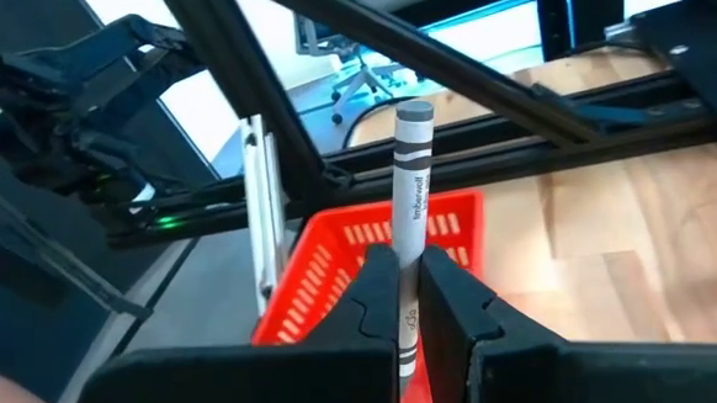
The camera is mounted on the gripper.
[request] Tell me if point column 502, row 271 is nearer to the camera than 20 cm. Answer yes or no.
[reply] No
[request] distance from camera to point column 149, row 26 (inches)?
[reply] About 20.9 in
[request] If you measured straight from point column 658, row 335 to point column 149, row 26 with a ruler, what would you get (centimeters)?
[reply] About 62.0 cm
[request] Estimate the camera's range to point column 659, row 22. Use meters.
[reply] About 0.341 m
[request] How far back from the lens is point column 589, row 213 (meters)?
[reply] About 0.249 m
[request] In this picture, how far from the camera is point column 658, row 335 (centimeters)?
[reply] About 18.1 cm
